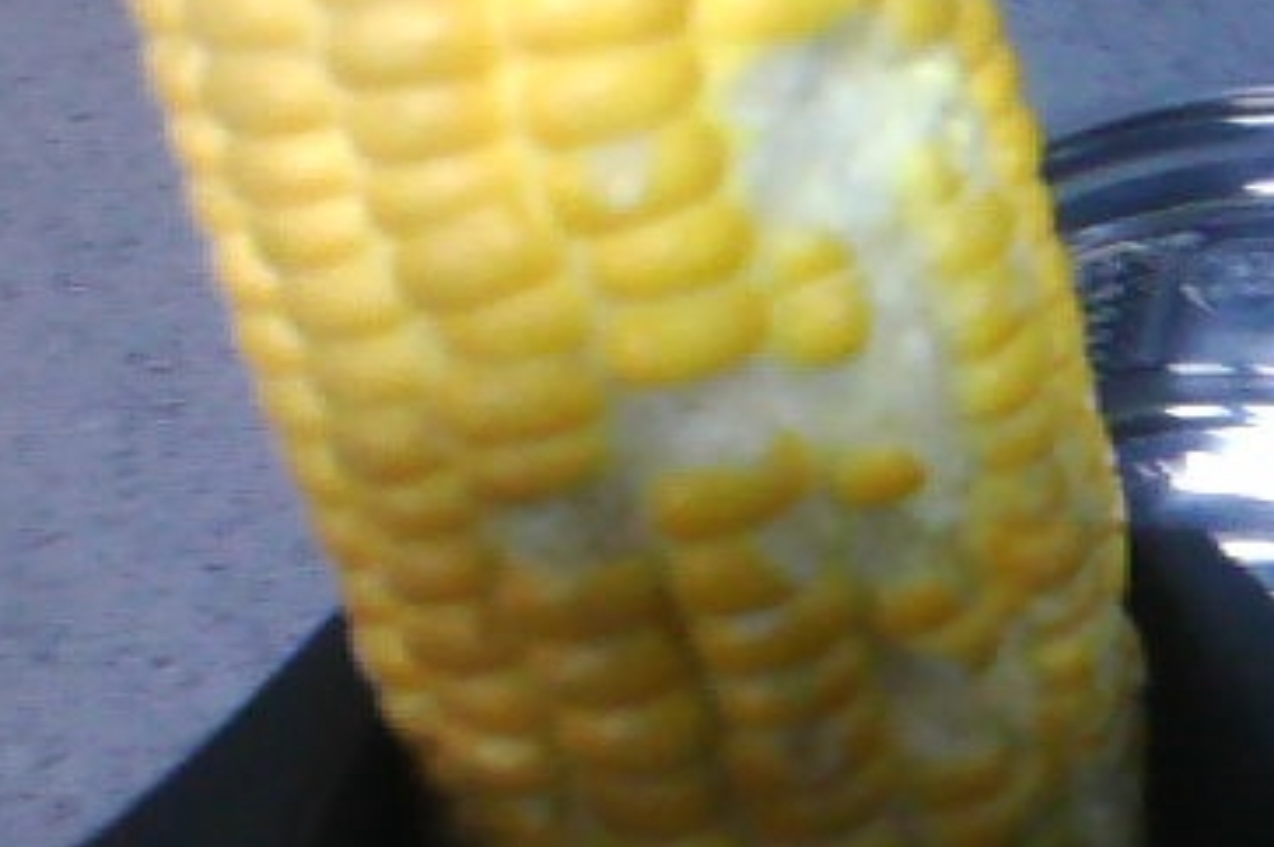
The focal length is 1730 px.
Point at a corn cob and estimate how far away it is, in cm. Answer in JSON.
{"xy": [575, 54], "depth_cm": 7.9}
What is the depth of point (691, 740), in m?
0.090
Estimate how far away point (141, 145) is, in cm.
48.1
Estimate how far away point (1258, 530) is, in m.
0.371
